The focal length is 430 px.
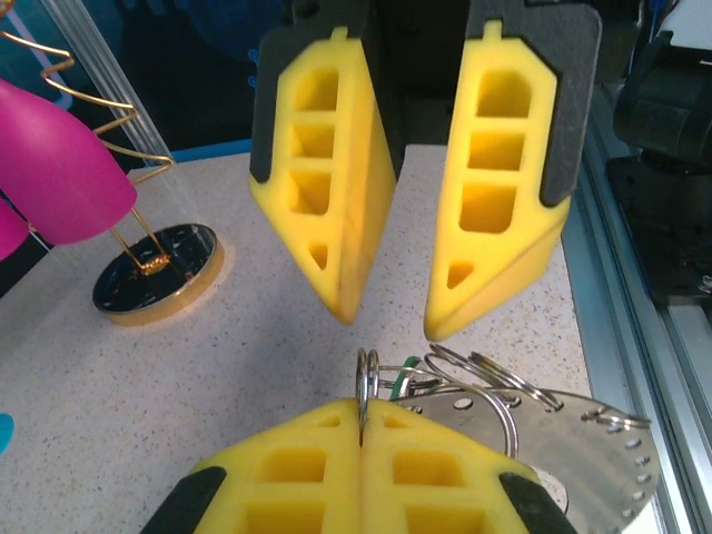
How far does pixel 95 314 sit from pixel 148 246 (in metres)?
0.100

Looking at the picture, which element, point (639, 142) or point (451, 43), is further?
point (639, 142)

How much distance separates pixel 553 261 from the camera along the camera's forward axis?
383 mm

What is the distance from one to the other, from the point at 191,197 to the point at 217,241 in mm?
178

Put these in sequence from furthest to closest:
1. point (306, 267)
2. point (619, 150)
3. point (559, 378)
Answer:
1. point (619, 150)
2. point (559, 378)
3. point (306, 267)

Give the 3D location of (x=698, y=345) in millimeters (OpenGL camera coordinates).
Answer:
(237, -55, -297)

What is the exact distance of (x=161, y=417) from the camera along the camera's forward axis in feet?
1.212

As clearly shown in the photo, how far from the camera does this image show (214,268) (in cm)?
49.4

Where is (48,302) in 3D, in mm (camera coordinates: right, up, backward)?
(-393, -45, -547)

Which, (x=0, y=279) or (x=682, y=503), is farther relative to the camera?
(x=0, y=279)

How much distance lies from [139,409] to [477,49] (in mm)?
403

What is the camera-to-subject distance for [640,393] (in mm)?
290

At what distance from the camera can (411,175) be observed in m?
0.547

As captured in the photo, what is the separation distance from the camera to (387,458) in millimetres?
68

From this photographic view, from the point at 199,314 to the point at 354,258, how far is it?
38.9cm

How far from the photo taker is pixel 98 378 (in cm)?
42.3

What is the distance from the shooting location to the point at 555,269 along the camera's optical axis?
1.235 feet

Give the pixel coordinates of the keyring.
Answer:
[590,451]
